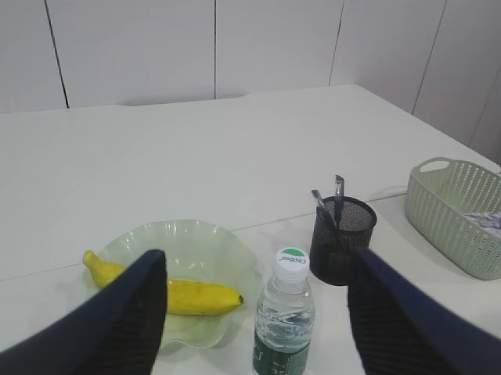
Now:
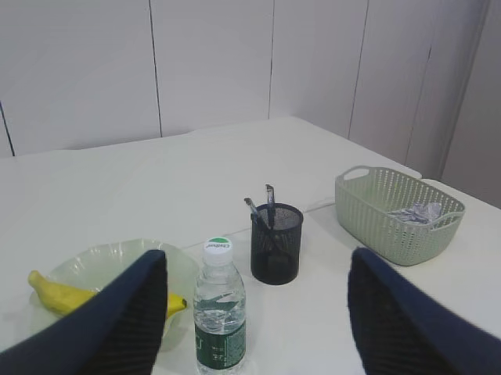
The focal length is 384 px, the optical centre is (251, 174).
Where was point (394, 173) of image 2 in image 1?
[478, 169]
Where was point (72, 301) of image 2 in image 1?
hidden
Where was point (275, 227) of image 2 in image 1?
[342, 225]
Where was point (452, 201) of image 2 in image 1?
out of view
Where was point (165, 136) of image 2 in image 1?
[220, 98]
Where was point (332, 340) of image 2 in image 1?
hidden
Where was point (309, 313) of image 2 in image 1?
hidden
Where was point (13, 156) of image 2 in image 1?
[67, 108]
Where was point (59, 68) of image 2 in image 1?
[117, 18]
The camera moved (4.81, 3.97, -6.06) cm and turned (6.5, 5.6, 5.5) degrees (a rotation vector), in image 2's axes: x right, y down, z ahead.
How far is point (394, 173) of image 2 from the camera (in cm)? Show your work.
Same point in image 1: (478, 169)
Lens distortion: small
Corrected for the turn = (478, 169) rotated by (-6.5, -5.6, -5.5) degrees = (431, 193)
Shift in x = 431 − 394 = 37 px
Pixels from centre = 431 − 251 = 180 px
Depth = (focal length × move right − pixels from centre × move ahead) / shift = (384 × 4.81 − 180 × (-6.06)) / 37 = (1847.04 − (-1090.8)) / 37 = 2937.84 / 37 = 79.4 cm
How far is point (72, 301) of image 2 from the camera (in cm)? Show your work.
Same point in image 1: hidden, so can't triangulate
Estimated depth ≈ 51.3 cm
